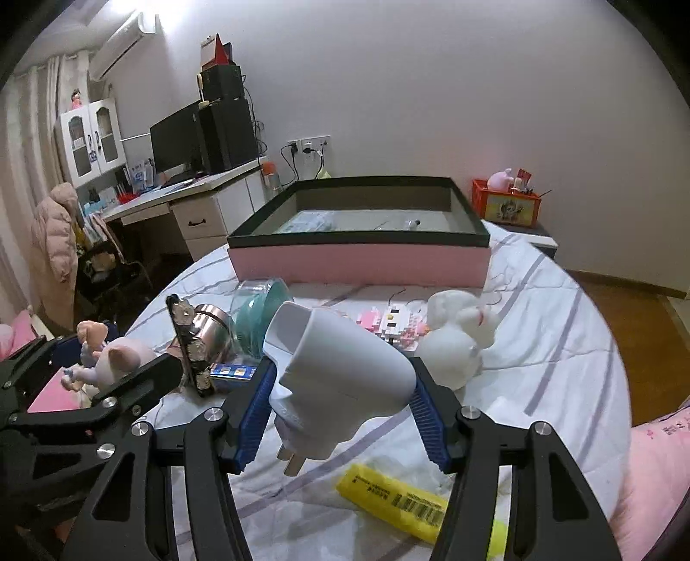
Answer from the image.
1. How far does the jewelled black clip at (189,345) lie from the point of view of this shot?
Looks like 0.153 m.
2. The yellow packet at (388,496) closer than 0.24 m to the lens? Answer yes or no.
Yes.
